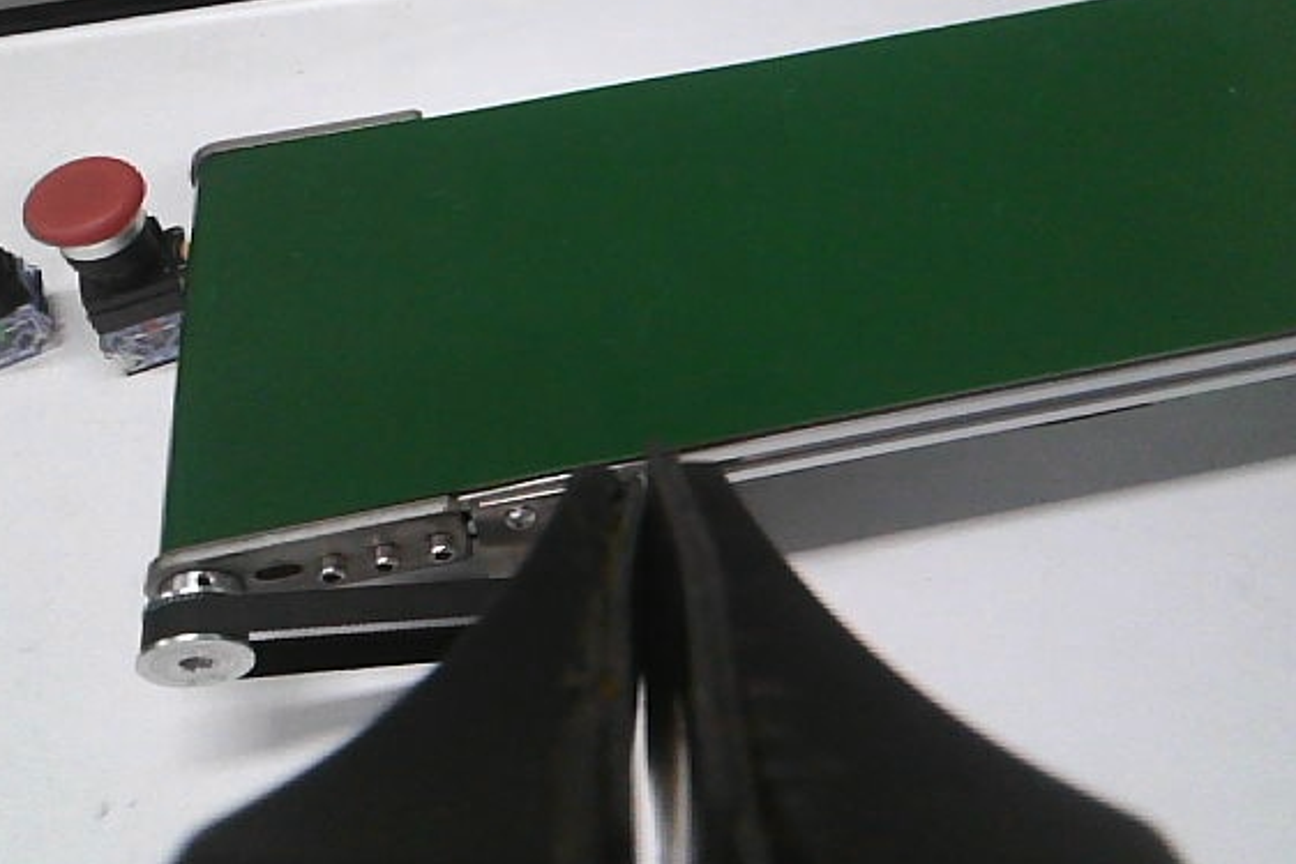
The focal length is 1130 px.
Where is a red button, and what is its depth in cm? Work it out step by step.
Location: (86, 203)
Opposite edges: (26, 201), (141, 201)
Size in the image = 141 - 26 = 115 px
True size: about 3.8 cm
Depth = focal length * true size / size in the image = 1130 * 3.8 / 115 = 37.3 cm
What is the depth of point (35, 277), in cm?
42.8
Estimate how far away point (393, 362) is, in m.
0.327
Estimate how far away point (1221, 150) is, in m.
0.356
